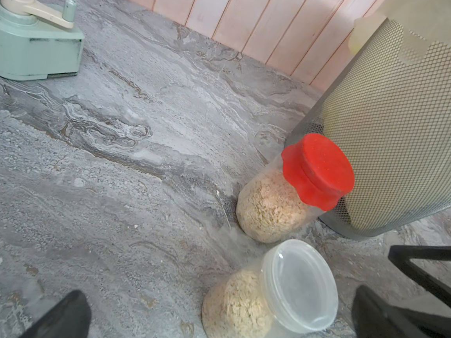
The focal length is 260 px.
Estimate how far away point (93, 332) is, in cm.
20.3
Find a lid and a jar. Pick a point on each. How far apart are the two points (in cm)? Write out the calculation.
Lid: at (318, 172), depth ~ 23.2 cm
Jar: at (300, 185), depth ~ 24.1 cm
Offset in the image plane ~ 1.8 cm
Depth offset = 24.1 - 23.2 = 0.9 cm
Straight-line distance = sqrt(offset in the image plane**2 + depth offset**2) = sqrt(1.8**2 + 0.9**2) = 2.0 cm
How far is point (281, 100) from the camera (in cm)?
53.1
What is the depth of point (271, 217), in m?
0.277
